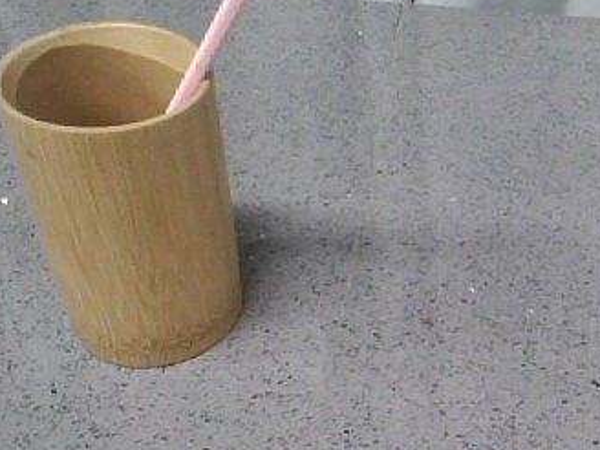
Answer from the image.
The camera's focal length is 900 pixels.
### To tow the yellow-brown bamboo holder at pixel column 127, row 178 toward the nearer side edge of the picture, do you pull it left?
yes

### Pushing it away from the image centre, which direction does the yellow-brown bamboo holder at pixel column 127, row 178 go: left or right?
left

